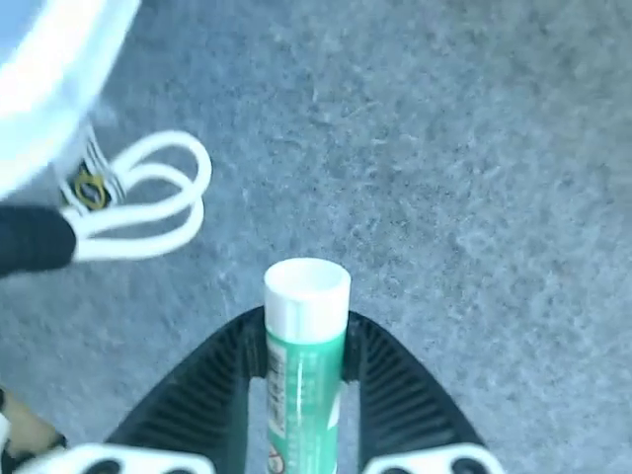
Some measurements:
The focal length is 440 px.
> Work out how far point x=78, y=279 is from the camera's viewpoint.
[A] 13.2 inches [B] 9.2 inches
B
> Find the distance between point x=341, y=324 and the camera.
[A] 7.0 inches [B] 4.6 inches
B
> At what distance from the camera does point x=22, y=295 appear?
[A] 16.6 inches [B] 5.2 inches [C] 2.9 inches [D] 9.3 inches
D
> Which is nearest the camera out of point x=432, y=289 and point x=250, y=356?
[A] point x=250, y=356 [B] point x=432, y=289
A
